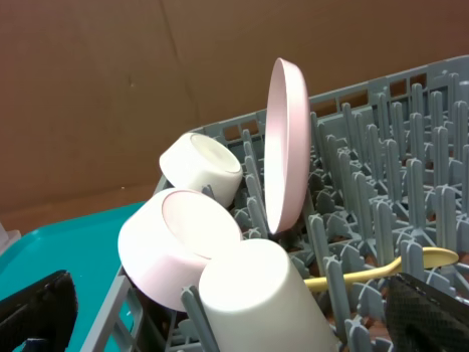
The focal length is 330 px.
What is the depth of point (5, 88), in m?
0.640
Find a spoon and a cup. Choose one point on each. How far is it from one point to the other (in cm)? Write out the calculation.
Spoon: at (439, 256), depth ≈ 27.9 cm
Cup: at (180, 230), depth ≈ 27.5 cm
Offset in the image plane ≈ 22.4 cm
Depth offset = 27.9 - 27.5 = 0.4 cm
Total distance = sqrt(offset in the image plane^2 + depth offset^2) = sqrt(22.4^2 + 0.4^2) = 22.4 cm
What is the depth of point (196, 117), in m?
0.619
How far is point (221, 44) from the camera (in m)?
0.556
